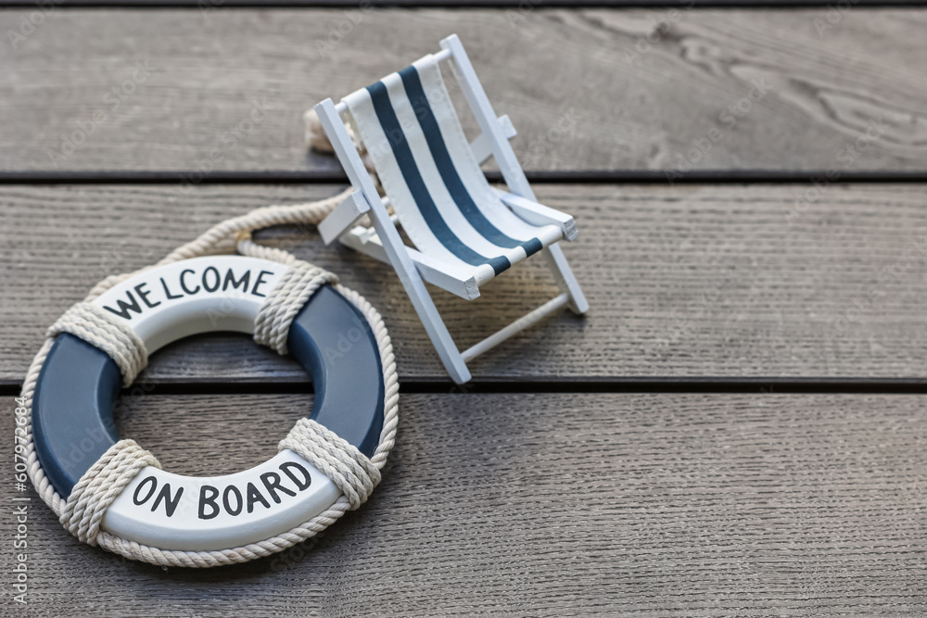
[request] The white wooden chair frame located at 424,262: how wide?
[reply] 2.5in
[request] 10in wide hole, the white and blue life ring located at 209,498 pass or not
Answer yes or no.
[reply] Yes
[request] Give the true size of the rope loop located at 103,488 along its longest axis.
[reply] 1.5in
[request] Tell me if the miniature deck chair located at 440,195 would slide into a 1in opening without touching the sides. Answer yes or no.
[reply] No
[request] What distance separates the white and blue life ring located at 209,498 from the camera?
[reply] 12.9in
